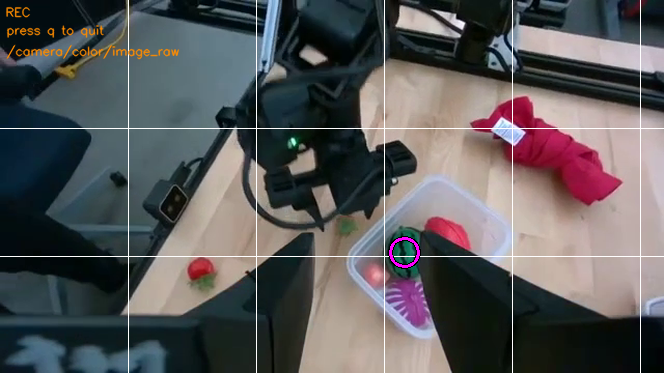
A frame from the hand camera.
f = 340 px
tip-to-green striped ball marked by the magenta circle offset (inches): right 3, down 6, forward 10
